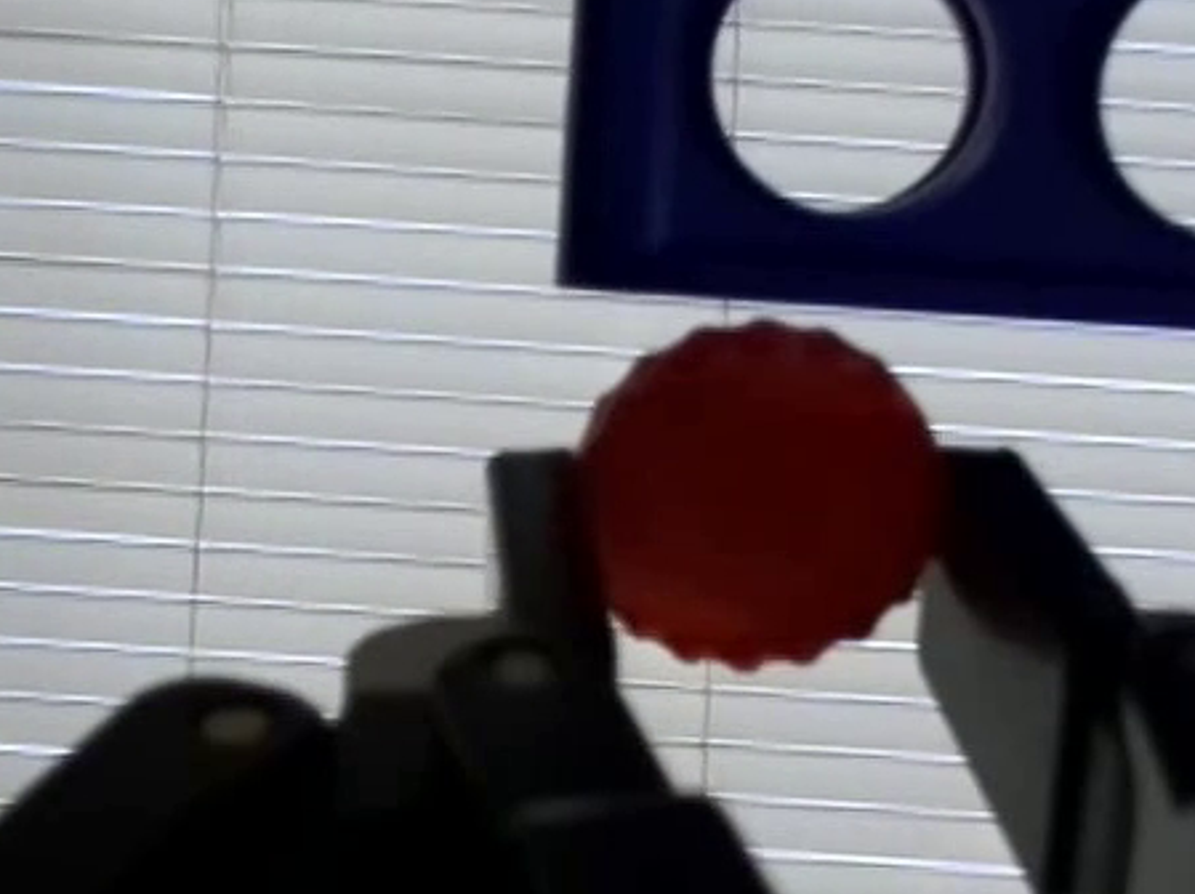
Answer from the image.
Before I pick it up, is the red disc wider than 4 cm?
No.
